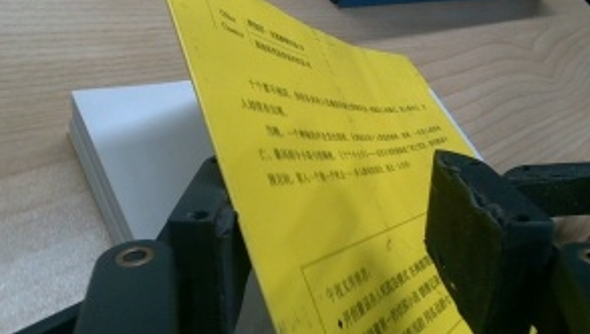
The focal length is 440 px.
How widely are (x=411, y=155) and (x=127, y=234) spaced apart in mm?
102

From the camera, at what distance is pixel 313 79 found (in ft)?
0.427

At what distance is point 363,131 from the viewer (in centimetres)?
14.5

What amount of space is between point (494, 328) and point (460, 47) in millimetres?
222

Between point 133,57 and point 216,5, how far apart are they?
0.216 ft

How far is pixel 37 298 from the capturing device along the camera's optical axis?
0.348ft

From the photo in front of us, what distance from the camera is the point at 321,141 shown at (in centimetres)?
11.2

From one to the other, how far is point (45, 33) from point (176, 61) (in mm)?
42

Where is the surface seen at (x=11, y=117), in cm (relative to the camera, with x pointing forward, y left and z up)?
(12.8, 8.1, 1.4)

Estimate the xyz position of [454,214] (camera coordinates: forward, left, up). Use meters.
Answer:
(0.089, -0.033, -0.010)

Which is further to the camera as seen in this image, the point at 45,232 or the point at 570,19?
the point at 570,19

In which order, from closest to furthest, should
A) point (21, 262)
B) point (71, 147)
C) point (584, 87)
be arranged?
point (21, 262)
point (71, 147)
point (584, 87)

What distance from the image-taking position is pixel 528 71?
28.6cm

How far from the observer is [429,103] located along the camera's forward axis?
19.3cm

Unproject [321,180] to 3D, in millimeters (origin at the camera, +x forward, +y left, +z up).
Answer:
(103, -6, -3)

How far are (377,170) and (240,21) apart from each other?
59 mm

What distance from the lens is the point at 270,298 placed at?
74 mm

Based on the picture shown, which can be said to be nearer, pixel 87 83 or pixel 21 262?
pixel 21 262

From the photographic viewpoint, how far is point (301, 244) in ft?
0.284

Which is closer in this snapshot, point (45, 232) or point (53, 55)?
point (45, 232)

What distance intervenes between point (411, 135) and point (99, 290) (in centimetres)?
13.3

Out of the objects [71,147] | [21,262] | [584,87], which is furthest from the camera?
[584,87]

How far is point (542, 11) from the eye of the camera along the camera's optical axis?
35.7 cm
